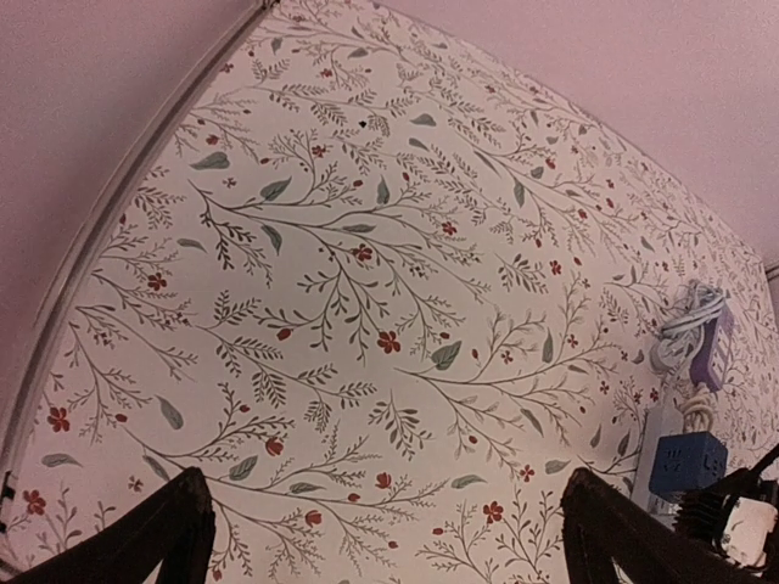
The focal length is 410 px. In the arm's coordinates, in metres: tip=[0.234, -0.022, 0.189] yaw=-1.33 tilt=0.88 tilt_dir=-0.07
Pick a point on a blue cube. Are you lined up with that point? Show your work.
Blue cube: pixel (690, 461)
Where the gripper would land if lowered straight down: (291, 463)
Error right in the image ≈ 0.343 m
Error up in the image ≈ -0.030 m
Image right, in the arm's axes = (cos(yaw), sin(yaw)) = (cos(-1.33), sin(-1.33)) = (0.238, -0.971)
Image up, in the arm's axes = (-sin(yaw), cos(yaw)) = (0.971, 0.238)
Move = error right * image right + error up * image up = 0.343 * (0.238, -0.971) + (-0.030) * (0.971, 0.238) = (0.053, -0.340) m
Target = tip + move = (0.234, -0.022) + (0.053, -0.340) = (0.287, -0.362) m
Distance to move = sqrt(0.053^2 + (-0.340)^2) = 0.344 m
Lined up (within 0.02 m)? 0.344 >= 0.02, so no
